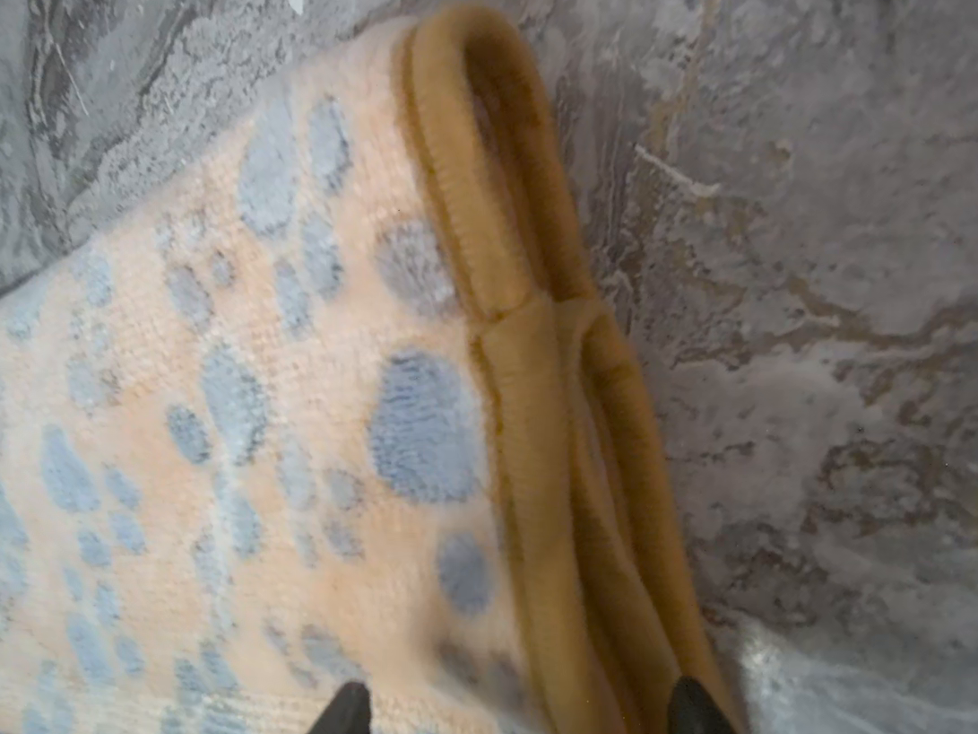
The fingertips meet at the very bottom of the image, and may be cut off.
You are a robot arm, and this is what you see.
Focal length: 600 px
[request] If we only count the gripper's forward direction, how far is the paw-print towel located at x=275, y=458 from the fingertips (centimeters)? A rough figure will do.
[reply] 4
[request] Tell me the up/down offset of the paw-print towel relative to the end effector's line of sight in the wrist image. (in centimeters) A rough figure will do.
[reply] 2 up
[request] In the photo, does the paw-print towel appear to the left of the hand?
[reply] yes
